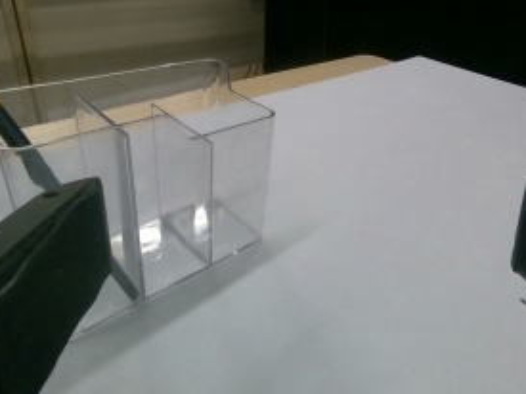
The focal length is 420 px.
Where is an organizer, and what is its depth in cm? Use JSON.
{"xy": [152, 129], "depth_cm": 17.1}
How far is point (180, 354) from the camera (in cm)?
19.1
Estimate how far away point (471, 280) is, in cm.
24.7
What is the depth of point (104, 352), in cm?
18.8
